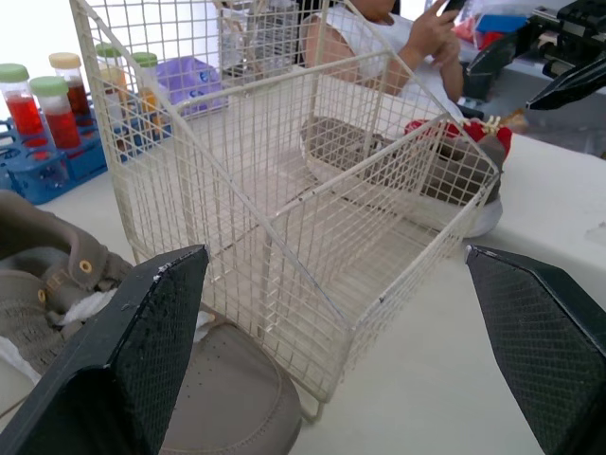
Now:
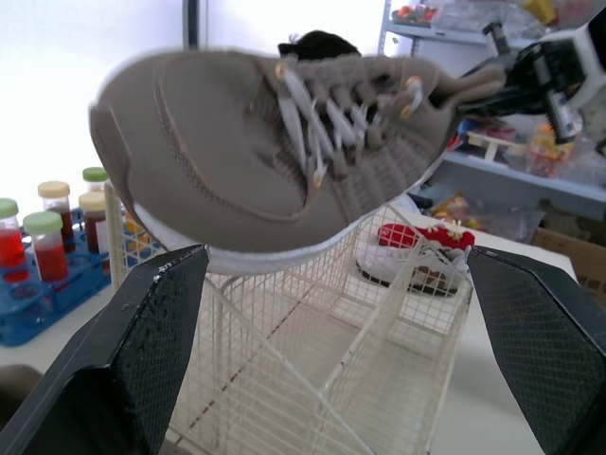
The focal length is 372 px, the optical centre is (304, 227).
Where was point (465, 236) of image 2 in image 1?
[502, 131]
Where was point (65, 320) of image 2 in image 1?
[81, 188]
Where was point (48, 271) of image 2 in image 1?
[60, 136]
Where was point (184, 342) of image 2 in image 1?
on the gripper
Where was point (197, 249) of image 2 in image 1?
on the gripper
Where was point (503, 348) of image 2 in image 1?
on the gripper
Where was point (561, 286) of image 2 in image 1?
on the gripper
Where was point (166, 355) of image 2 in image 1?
on the gripper
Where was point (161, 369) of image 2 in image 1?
on the gripper
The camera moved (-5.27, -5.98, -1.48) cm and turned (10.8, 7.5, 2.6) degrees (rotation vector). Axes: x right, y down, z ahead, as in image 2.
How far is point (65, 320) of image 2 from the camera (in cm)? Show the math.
Same point in image 1: (81, 188)
Lens distortion: small
With the camera's turn undone = (81, 188) rotated by (-10.8, -7.5, -2.6) degrees = (8, 270)
Shift in x = 8 - 65 = -57 px
Pixels from centre = 8 - 304 = -296 px
Depth = (focal length * move right - pixels from centre * move ahead) / shift = (372 * (-5.27) - (-296) * (-1.48)) / (-57) = (-1960.44 - 438.08) / (-57) = -2398.52 / (-57) = 42.1 cm
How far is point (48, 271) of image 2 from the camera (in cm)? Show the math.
Same point in image 1: (60, 136)
Lens distortion: small
With the camera's turn undone = (60, 136) rotated by (-10.8, -7.5, -2.6) degrees = (-11, 215)
Shift in x = -11 - 48 = -59 px
Pixels from centre = -11 - 304 = -315 px
Depth = (focal length * move right - pixels from centre * move ahead) / shift = (372 * (-5.27) - (-315) * (-1.48)) / (-59) = (-1960.44 - 466.2) / (-59) = -2426.64 / (-59) = 41.1 cm
